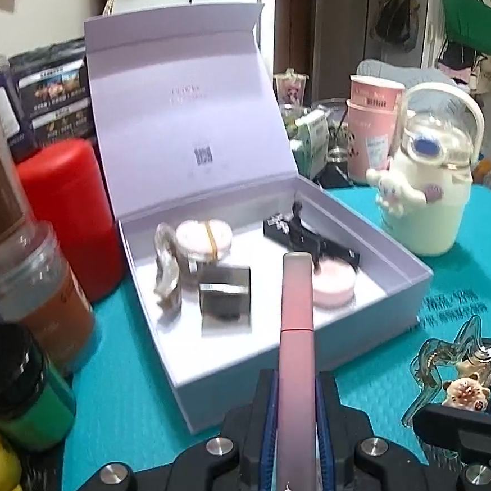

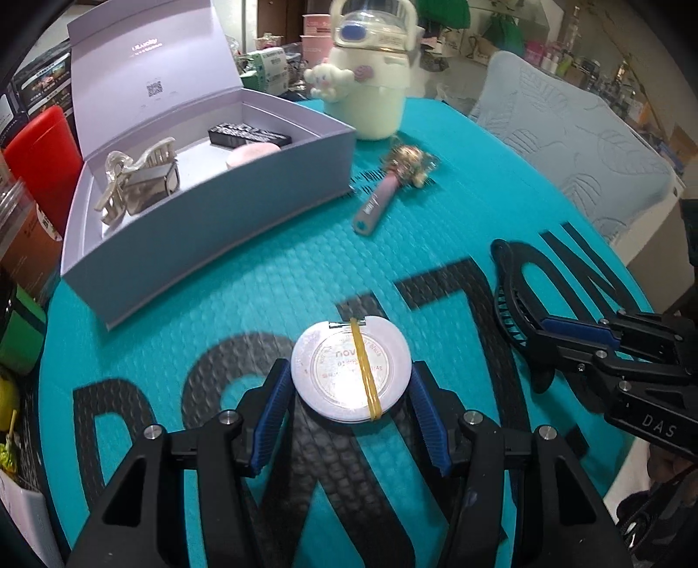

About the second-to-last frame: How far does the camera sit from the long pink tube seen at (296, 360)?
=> The estimated depth of the long pink tube seen at (296, 360) from the camera is 120 millimetres.
